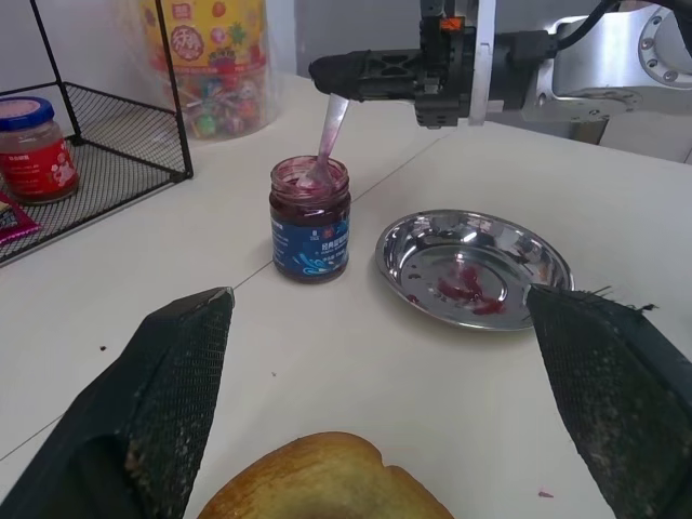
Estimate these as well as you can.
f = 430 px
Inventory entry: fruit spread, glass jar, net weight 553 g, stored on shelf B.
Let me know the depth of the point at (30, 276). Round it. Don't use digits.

Thirty-two centimetres

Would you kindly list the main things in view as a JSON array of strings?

["open jar with a blue label", "spoon-like utensil", "round metal dish", "robot arm", "black gripper fingers", "bread-like item", "black mesh rack", "jar with a blue lid and red label", "clear container of colourful wrapped items", "white table"]

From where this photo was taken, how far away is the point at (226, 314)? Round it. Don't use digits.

Nine centimetres

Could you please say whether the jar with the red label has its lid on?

Yes, the jar with the red label has its lid on.

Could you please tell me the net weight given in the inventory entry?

553 g

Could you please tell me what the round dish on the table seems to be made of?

It seems to be made of shiny metal, possibly stainless steel.

